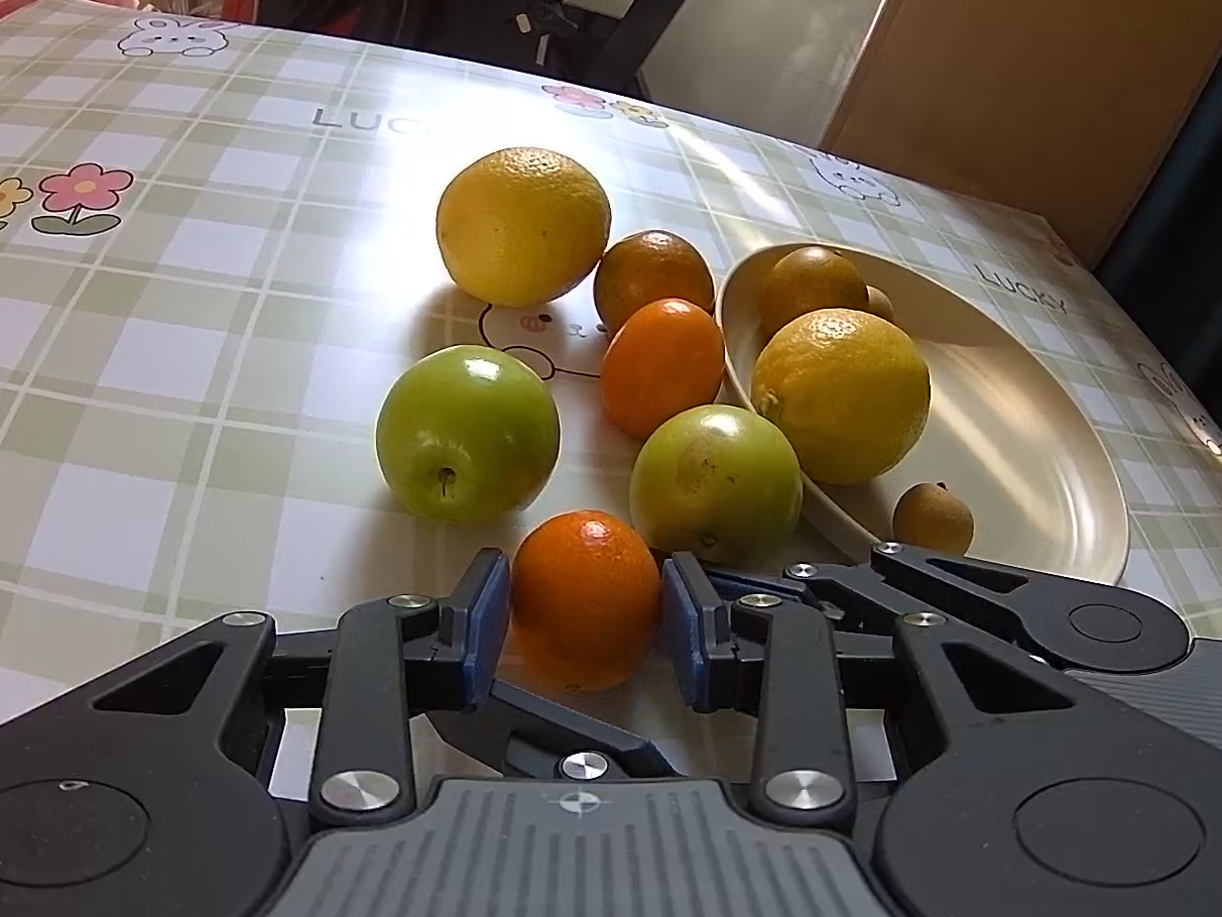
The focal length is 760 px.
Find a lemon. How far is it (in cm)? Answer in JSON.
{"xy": [840, 395], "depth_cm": 20.1}
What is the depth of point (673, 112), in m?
0.46
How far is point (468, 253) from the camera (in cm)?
23.0
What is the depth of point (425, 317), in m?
0.24
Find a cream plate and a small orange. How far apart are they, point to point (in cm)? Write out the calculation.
Cream plate: pixel (1052, 456), depth ≈ 28.1 cm
Small orange: pixel (588, 597), depth ≈ 13.7 cm
Gap across the image ≈ 20.2 cm
Depth gap = 28.1 − 13.7 = 14.4 cm
Distance = √(gap across the image² + depth gap²) = √(20.2² + 14.4²) = 24.8 cm
